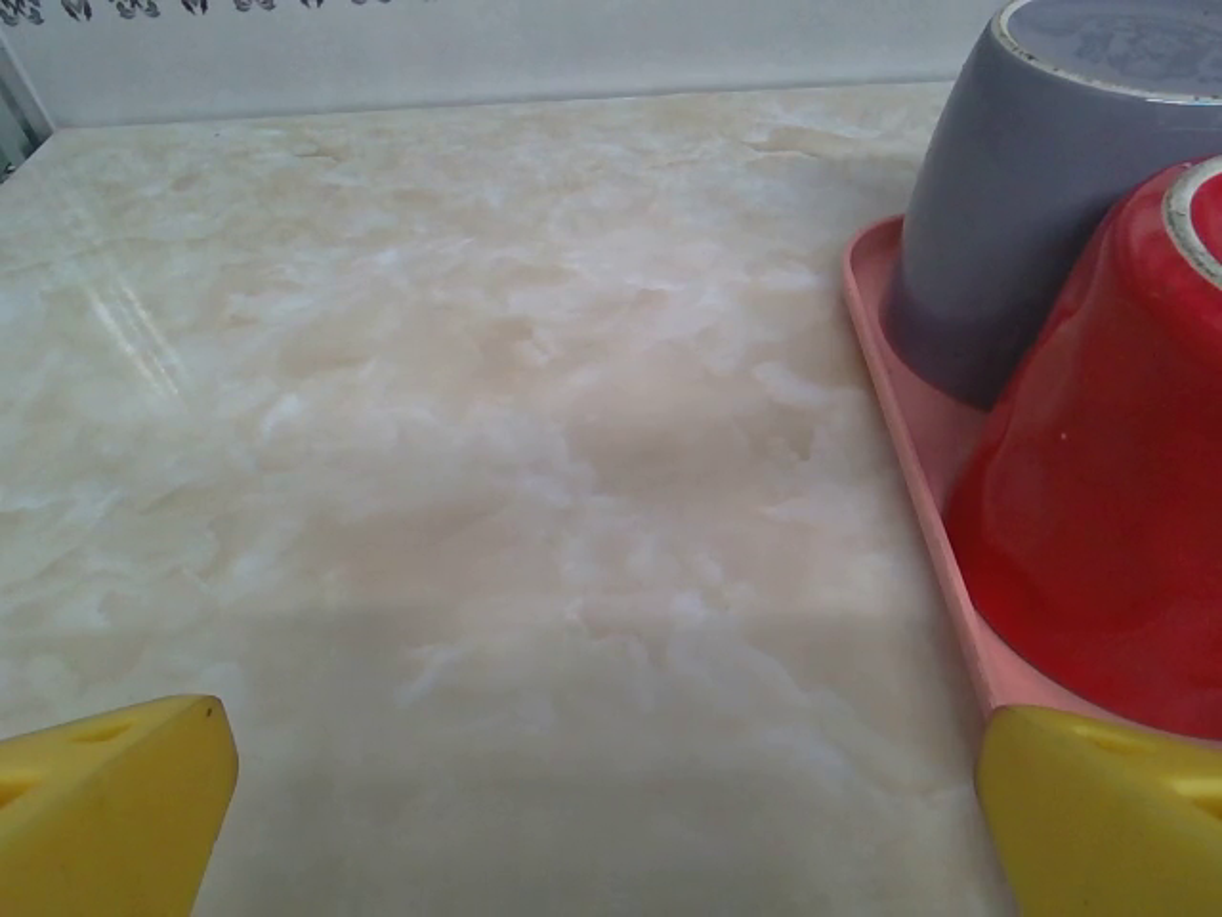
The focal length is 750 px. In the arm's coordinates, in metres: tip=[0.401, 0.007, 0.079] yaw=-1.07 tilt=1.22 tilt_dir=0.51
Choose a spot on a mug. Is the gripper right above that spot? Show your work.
Mug: at (1079, 96)
Spot straight below the gripper: (608, 887)
Gap right in the image ≈ 0.102 m
Gap up in the image ≈ 0.129 m
Image right, in the arm's axes = (cos(yaw), sin(yaw)) = (cos(-1.07), sin(-1.07)) = (0.480, -0.877)
Image up, in the arm's axes = (-sin(yaw), cos(yaw)) = (0.877, 0.480)
Move = gap right × image right + gap up × image up = 0.102 × (0.480, -0.877) + 0.129 × (0.877, 0.480) = (0.162, -0.028) m
Target = tip + move = (0.401, 0.007) + (0.162, -0.028) = (0.563, -0.021) m
Distance to move = √(0.162² + (-0.028)²) = 0.164 m
Lined up (within 0.02 m)? 0.164 ≥ 0.02, so no
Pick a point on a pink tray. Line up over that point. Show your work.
Pink tray: at (936, 430)
Spot straight below the gripper: (608, 887)
Gap right in the image ≈ 0.093 m
Gap up in the image ≈ 0.114 m
Image right, in the arm's axes = (cos(yaw), sin(yaw)) = (cos(-1.07), sin(-1.07)) = (0.480, -0.877)
Image up, in the arm's axes = (-sin(yaw), cos(yaw)) = (0.877, 0.480)
Move = gap right × image right + gap up × image up = 0.093 × (0.480, -0.877) + 0.114 × (0.877, 0.480) = (0.145, -0.027) m
Target = tip + move = (0.401, 0.007) + (0.145, -0.027) = (0.546, -0.020) m
Distance to move = √(0.145² + (-0.027)²) = 0.147 m
Lined up before the move (within 0.02 m)? 0.147 ≥ 0.02, so no
